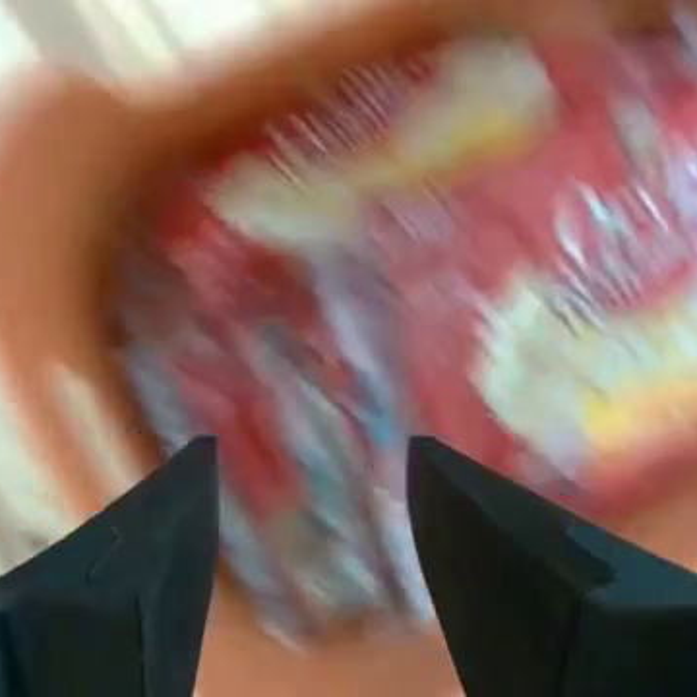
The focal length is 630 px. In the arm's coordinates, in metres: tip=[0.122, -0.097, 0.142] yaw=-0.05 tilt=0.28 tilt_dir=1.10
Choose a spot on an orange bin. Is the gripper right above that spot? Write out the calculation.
Orange bin: pixel (86, 142)
Going straight down, the gripper lands at: (263, 382)
Gap right in the image ≈ -0.061 m
Gap up in the image ≈ 0.085 m
Image right, in the arm's axes = (cos(yaw), sin(yaw)) = (cos(-0.05), sin(-0.05)) = (0.999, -0.050)
Image up, in the arm's axes = (-sin(yaw), cos(yaw)) = (0.050, 0.999)
Move = gap right × image right + gap up × image up = -0.061 × (0.999, -0.050) + 0.085 × (0.050, 0.999) = (-0.057, 0.088) m
Target = tip + move = (0.122, -0.097) + (-0.057, 0.088) = (0.065, -0.009) m
Distance to move = √((-0.057)² + 0.088²) = 0.105 m
Lined up (within 0.02 m)? 0.105 ≥ 0.02, so no
